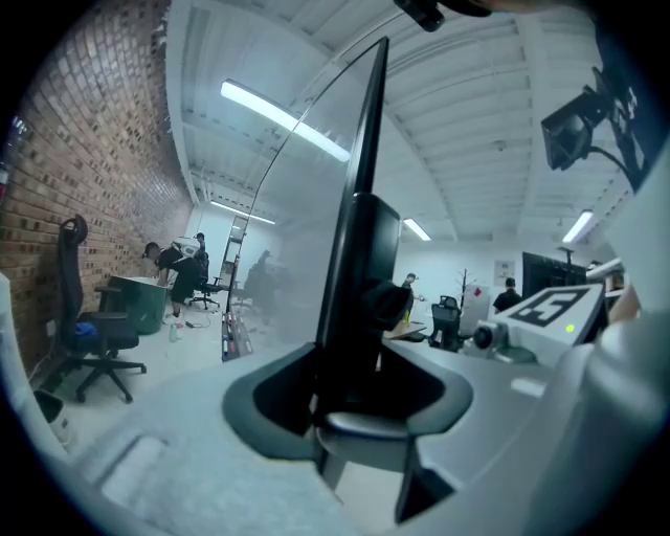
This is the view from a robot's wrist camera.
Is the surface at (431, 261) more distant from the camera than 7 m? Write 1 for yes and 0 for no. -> 0
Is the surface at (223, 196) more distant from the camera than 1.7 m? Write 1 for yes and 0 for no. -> 1
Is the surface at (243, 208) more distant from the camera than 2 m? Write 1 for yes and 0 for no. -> 1
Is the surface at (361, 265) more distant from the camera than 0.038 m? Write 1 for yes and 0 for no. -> 1
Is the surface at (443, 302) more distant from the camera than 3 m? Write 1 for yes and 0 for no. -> 0
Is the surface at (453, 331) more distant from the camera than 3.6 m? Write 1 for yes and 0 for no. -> 0
